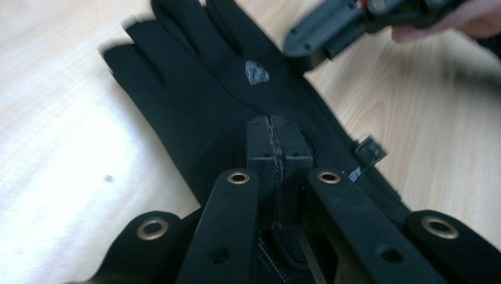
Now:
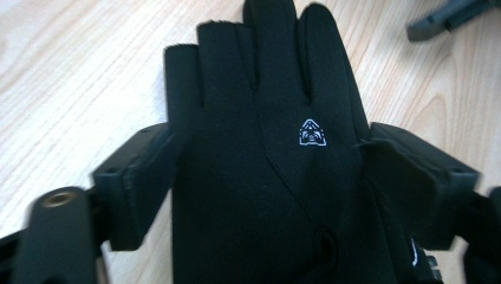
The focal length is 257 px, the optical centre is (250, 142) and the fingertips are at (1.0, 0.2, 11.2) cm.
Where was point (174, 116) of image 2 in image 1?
[173, 67]
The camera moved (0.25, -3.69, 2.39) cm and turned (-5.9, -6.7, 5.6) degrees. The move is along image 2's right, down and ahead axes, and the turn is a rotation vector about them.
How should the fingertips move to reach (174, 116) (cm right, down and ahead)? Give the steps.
Same point in image 1: (173, 67)
Lens distortion: small
Corrected for the turn = (173, 67) rotated by (5.9, 6.7, -5.6) degrees = (195, 47)
Disparity in y = 47 - 116 = -69 px
Pixels from centre = 47 - 142 = -95 px
Depth = (focal length * move down - pixels from centre * move ahead) / disparity = (257 * (-3.69) - (-95) * 2.39) / (-69) = (-948.33 - (-227.05)) / (-69) = -721.28 / (-69) = 10.5 cm
Right of the camera = (x - centre x) * depth / focal length = (174 - 250) * 10.5 / 257 = -3.1 cm
Down from the camera = (y - centre y) * depth / focal length = (116 - 142) * 10.5 / 257 = -1.1 cm
Offset = (right, down, depth) - fingertips = (-3.1, -1.1, 10.5) - (1.0, 0.2, 11.2) = (-4.1, -1.3, -0.7) cm
Between the fingers? maybe
